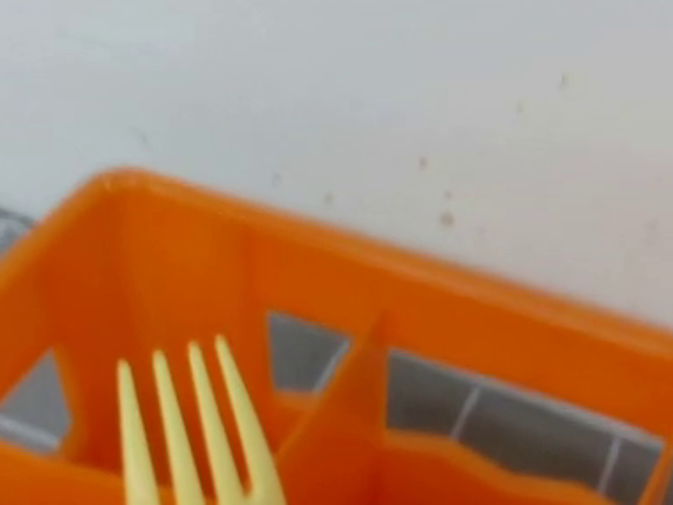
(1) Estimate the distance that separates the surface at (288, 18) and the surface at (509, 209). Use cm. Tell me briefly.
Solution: The straight-line distance between the surface at (288, 18) and the surface at (509, 209) is 9 centimetres.
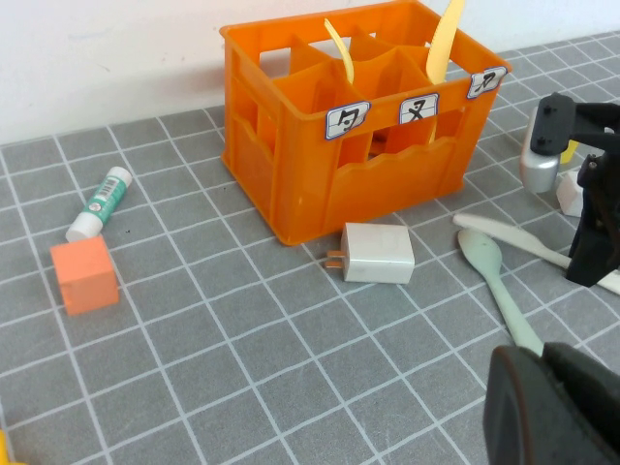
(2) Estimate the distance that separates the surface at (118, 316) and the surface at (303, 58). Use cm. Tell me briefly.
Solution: The straight-line distance between the surface at (118, 316) and the surface at (303, 58) is 26 centimetres.
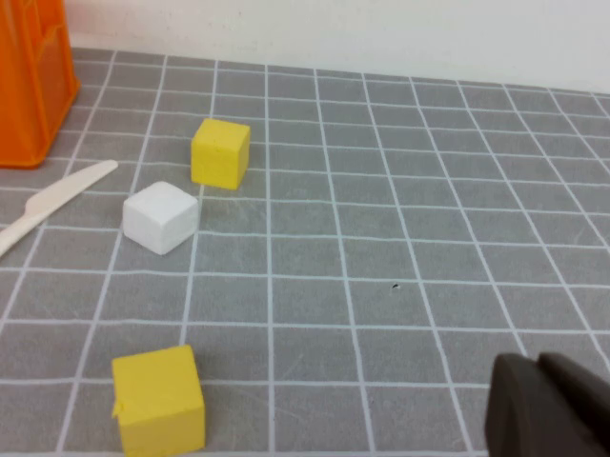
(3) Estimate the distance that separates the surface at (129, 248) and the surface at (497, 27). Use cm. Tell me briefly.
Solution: The straight-line distance between the surface at (129, 248) and the surface at (497, 27) is 45 centimetres.
